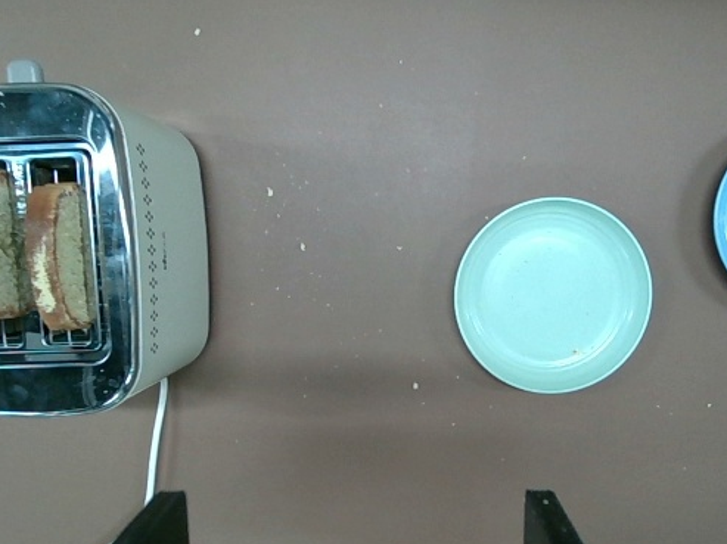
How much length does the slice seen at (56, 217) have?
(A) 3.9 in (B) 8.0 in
A
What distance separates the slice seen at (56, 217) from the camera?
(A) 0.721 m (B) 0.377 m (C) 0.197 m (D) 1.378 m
B
